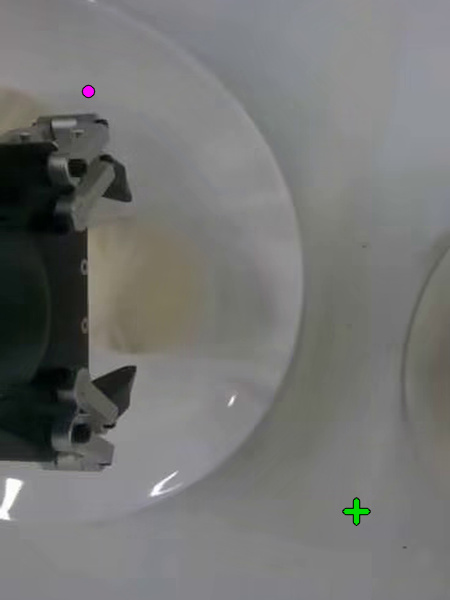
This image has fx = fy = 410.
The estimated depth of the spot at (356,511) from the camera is 30 cm.
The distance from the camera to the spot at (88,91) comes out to 21 cm.
